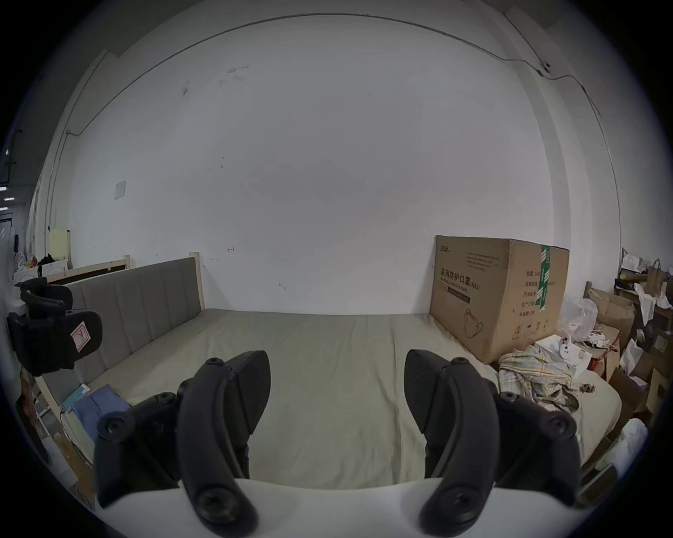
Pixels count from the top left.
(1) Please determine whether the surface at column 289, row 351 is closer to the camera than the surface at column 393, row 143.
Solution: Yes
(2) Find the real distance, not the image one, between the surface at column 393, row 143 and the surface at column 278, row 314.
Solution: About 1243 millimetres
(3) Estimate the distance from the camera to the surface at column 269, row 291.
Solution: About 1148 millimetres
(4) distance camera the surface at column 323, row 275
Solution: About 1136 millimetres
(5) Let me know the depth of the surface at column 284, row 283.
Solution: About 1142 millimetres
